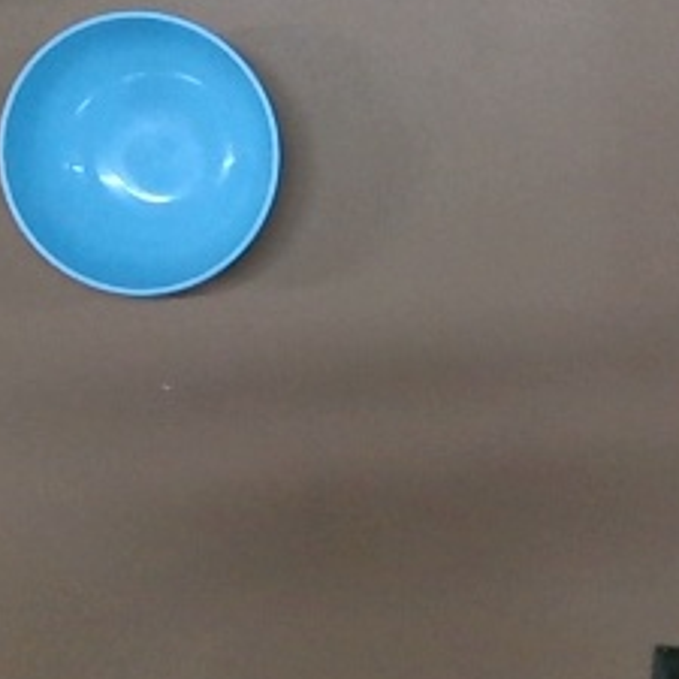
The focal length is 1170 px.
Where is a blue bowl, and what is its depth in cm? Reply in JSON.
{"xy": [137, 125], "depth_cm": 59.2}
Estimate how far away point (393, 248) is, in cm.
60.3
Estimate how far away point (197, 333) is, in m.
0.610
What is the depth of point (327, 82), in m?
0.596
